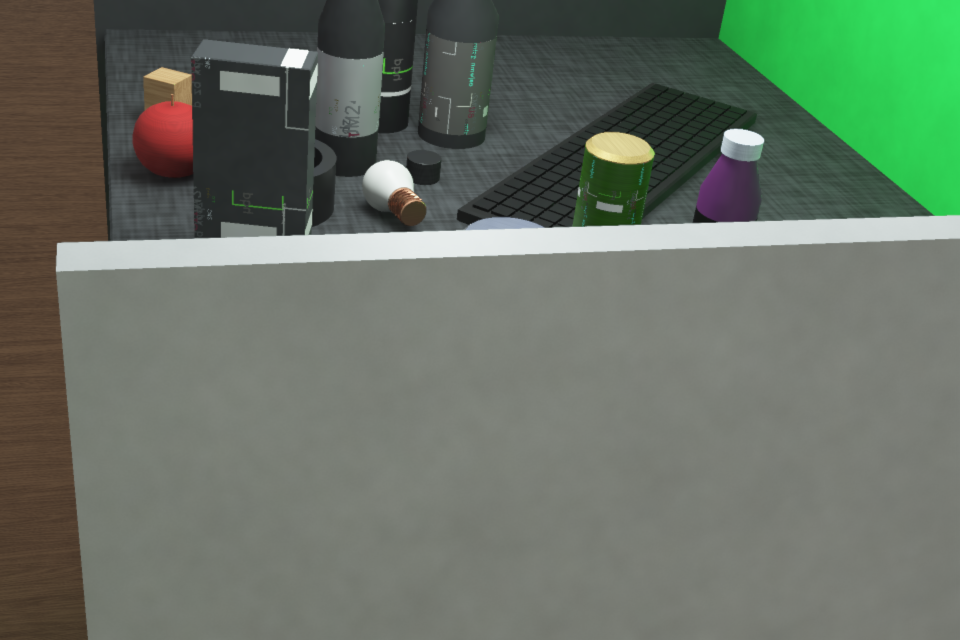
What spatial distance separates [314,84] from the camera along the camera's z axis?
932 mm

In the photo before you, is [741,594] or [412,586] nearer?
[412,586]

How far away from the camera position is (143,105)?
4.066 feet

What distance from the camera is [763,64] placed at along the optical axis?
1.52m

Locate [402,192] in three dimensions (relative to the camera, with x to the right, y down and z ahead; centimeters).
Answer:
(-6.7, -11.0, 105.1)

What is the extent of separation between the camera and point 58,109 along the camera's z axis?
3345 mm

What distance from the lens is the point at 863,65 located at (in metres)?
1.32

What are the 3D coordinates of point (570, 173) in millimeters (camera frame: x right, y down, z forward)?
(87, -140, 1171)

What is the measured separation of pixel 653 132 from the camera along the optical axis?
4.213 ft

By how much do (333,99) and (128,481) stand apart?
698mm

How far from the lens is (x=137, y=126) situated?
3.535ft

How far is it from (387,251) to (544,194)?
0.69 m

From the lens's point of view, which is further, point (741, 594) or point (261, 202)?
point (261, 202)

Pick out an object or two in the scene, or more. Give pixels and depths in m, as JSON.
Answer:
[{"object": "cylinder", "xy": [424, 167], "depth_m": 1.139}]

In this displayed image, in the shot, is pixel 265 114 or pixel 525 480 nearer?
pixel 525 480

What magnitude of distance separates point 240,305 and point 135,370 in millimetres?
45

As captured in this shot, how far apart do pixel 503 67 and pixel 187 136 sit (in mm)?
491

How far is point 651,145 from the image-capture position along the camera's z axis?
124.5 centimetres
